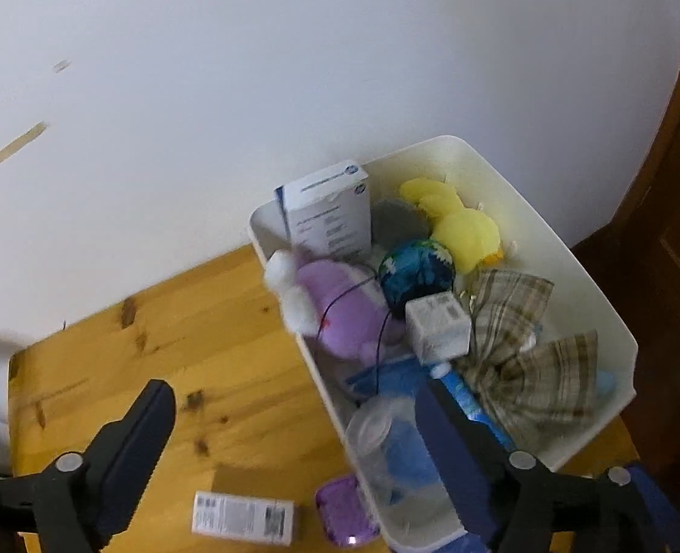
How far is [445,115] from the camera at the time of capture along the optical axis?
0.39 m

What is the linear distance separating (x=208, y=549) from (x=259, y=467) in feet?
0.30

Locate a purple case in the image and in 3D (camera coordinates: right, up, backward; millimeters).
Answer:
(346,511), at (10, -180, -247)

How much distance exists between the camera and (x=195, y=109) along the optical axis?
0.912ft

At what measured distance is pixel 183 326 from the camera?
1.230 feet

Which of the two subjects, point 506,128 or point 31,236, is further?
point 506,128

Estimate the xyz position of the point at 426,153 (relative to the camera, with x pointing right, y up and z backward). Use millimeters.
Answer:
(89, 123, -355)

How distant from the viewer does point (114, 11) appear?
190 millimetres

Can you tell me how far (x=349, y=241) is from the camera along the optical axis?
32.6 cm

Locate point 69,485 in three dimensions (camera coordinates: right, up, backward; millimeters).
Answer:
(-54, -44, -53)

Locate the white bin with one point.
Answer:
(612, 342)

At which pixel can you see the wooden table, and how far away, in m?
[144, 354], 0.360 m

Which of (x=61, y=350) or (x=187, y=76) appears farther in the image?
(x=61, y=350)

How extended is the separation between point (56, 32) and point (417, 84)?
343mm

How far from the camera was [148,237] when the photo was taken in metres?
0.35

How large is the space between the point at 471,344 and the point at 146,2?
14.41 inches

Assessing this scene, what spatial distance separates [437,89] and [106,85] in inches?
12.89

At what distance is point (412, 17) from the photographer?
0.941ft

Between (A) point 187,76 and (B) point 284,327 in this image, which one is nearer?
(A) point 187,76

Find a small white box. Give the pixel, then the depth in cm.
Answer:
(243, 517), 23.7 cm

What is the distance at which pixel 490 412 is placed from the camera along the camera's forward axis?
0.25m
